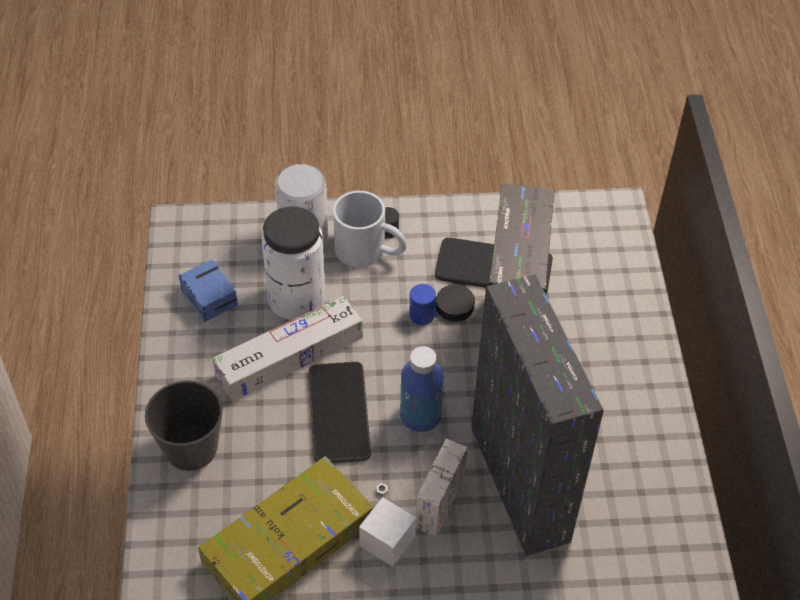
[request] Checking: how far is the box at (287, 348) from the bottle at (421, 391) in metres? Digits only.
[reply] 0.20
[request] I need to know which of the box at (287, 348) and the spot at (321, 126) is farther from the camera.
[reply] spot at (321, 126)
[request] The spot at (278, 177) is how far from the camera in metres? Digits only.
[reply] 1.70
[request] From the camera's point of view, which is nearer: the cup at (185, 423) or the spot at (240, 59)?
[reply] cup at (185, 423)
